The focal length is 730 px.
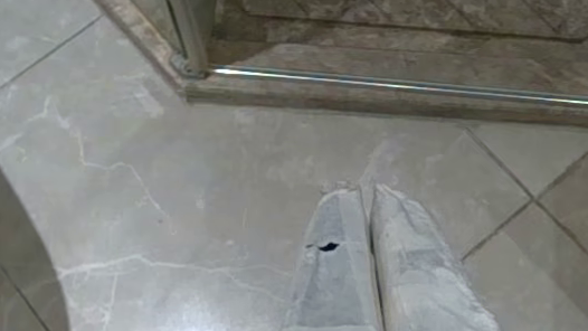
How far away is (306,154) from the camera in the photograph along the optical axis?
0.976 m

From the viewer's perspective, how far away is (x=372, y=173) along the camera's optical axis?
0.944m

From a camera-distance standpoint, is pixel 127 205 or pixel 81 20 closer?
pixel 127 205

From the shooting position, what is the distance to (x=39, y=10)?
1075 mm

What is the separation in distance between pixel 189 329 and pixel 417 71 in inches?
17.91

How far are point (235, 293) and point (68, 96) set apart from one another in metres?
0.364

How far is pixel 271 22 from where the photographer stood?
1.033 m

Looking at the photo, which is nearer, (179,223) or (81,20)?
(179,223)

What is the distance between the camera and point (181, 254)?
932 mm

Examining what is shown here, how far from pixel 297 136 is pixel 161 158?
0.605 ft

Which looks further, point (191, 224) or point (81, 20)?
point (81, 20)

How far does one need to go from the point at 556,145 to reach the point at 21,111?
2.378 ft

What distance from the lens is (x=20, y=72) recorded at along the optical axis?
1.038 metres

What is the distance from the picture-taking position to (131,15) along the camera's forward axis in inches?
40.37

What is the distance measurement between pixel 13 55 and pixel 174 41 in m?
0.279

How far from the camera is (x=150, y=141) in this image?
991 mm

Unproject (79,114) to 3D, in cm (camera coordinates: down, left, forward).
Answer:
(-6.7, 29.2, 101.0)

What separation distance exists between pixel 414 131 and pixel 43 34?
21.27 inches

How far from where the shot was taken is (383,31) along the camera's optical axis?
3.349 ft

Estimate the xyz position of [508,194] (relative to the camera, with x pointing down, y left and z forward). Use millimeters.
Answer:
(39, -279, 947)

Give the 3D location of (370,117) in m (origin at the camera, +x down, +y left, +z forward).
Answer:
(-0.061, -0.103, 0.993)
